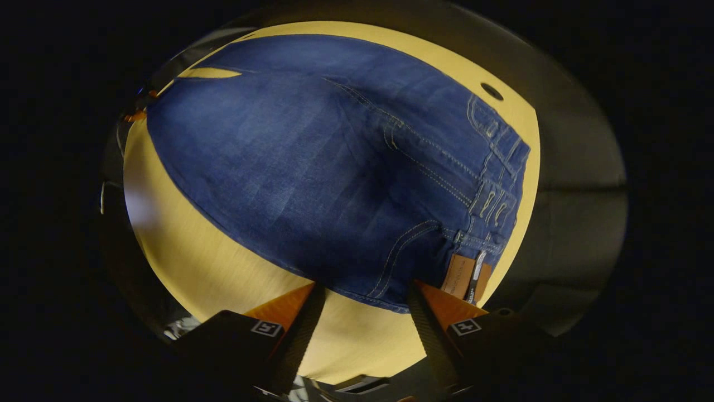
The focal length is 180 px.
Checking the spot at pixel (493, 244) against the spot at pixel (275, 303), the one with less depth is the spot at pixel (275, 303).
The camera depth at the waistband near (496, 189) is fourteen centimetres.
In camera coordinates, the spot at pixel (444, 249) has a depth of thirteen centimetres.
The distance between the lens and the spot at pixel (418, 164) is fourteen centimetres.
